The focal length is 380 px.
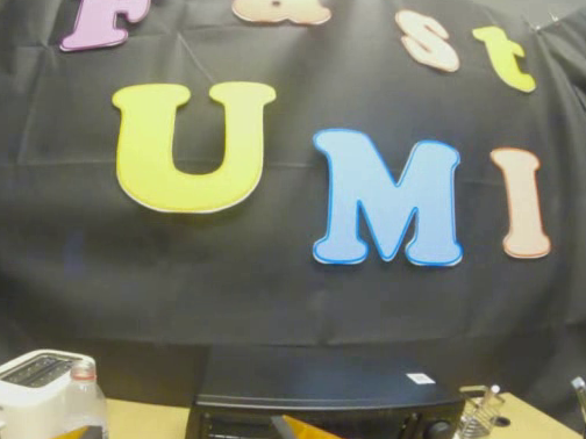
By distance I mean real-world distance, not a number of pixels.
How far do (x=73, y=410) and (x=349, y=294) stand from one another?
58.7 centimetres

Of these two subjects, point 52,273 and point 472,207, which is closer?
point 52,273

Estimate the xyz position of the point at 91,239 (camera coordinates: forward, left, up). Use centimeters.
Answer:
(67.8, 40.9, -4.2)

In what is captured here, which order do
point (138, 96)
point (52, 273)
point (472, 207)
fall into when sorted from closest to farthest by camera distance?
1. point (52, 273)
2. point (138, 96)
3. point (472, 207)

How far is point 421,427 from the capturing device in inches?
15.57

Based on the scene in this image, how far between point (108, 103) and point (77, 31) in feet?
1.078

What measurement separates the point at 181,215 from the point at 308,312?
0.348 m

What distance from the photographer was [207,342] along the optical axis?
0.710m

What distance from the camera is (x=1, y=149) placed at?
65.2 cm

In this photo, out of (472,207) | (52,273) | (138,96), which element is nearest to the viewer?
(52,273)

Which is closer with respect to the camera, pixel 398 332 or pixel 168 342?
pixel 168 342

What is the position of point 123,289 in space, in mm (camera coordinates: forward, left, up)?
(683, 339, -161)

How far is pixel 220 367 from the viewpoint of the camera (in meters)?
0.487

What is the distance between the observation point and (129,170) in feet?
2.336

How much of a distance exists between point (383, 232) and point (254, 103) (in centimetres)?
42.1

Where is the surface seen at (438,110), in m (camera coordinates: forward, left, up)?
(0.901, -0.405, 0.325)

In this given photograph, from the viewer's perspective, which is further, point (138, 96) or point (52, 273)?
point (138, 96)

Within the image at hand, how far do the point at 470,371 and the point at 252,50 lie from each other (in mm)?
1030

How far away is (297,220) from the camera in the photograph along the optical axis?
0.776m

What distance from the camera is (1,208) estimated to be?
0.634 meters

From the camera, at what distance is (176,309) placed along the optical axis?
2.307 ft

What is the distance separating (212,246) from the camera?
73.3 centimetres

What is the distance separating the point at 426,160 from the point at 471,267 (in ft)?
0.990
